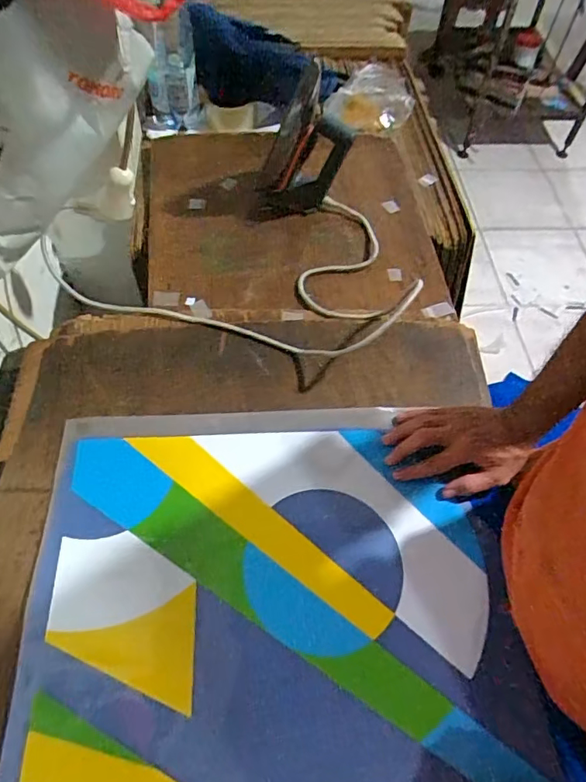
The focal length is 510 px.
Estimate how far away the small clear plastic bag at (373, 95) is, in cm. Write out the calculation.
Opposite edges: (398, 72), (345, 128)
True size ≈ 14.7 cm
Apparent size = √((398 − 345)² + (128 − 72)²) = 77 px
Distance = focal length × true size ÷ apparent size = 510 × 14.7 ÷ 77 = 97.4 cm
